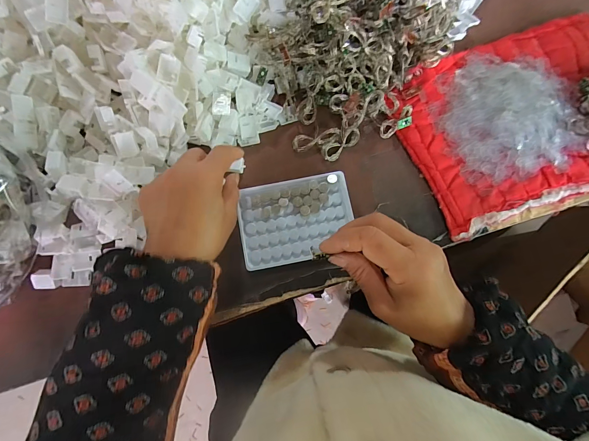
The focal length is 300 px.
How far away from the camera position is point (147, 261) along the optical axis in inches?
8.38

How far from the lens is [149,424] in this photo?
218 millimetres

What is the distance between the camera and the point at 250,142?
1.202ft

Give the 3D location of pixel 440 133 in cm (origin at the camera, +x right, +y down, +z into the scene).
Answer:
(17.6, -10.5, 36.6)

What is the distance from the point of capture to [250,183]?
36.4cm

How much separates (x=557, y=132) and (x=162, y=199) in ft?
1.443

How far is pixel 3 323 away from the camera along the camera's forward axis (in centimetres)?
33.7

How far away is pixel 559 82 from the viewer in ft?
1.234

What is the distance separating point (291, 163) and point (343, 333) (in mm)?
287

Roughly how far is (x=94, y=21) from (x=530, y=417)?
0.558 m

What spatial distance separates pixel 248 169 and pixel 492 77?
0.318m

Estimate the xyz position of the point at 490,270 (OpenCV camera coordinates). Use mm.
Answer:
(551, 142, 852)

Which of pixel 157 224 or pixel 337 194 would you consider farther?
pixel 337 194

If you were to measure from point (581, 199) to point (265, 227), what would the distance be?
37.7cm

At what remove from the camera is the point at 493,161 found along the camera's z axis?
1.177 feet

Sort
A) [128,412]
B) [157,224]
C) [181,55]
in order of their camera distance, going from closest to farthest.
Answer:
[128,412] < [157,224] < [181,55]

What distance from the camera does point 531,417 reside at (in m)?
0.238

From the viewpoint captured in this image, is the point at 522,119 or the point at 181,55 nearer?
the point at 181,55

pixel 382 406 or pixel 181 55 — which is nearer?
pixel 382 406

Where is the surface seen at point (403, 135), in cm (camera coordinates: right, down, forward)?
(13.3, -10.4, 37.0)

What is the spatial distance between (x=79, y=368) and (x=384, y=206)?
12.54 inches

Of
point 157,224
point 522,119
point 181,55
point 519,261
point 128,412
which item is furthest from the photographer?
point 519,261

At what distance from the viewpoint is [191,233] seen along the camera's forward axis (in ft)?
0.781
